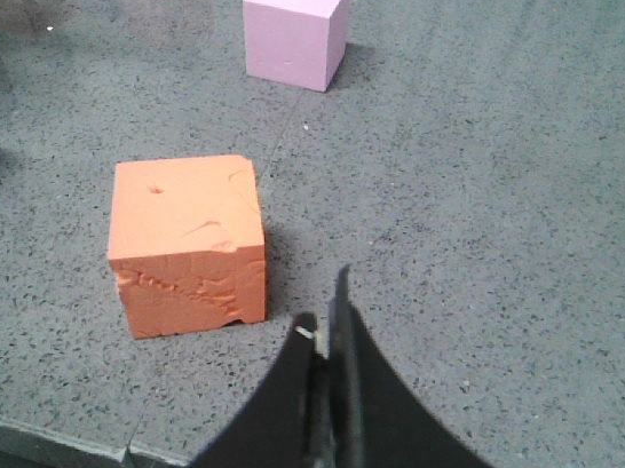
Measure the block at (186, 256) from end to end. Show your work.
Actual size ≈ 8.3 cm
Opposite edges: (179, 158), (192, 331)
Size in the image = √((192 - 179)² + (331 - 158)²) = 173 px
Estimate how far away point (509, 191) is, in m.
0.358
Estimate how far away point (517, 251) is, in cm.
32.2
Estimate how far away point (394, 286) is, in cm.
29.9
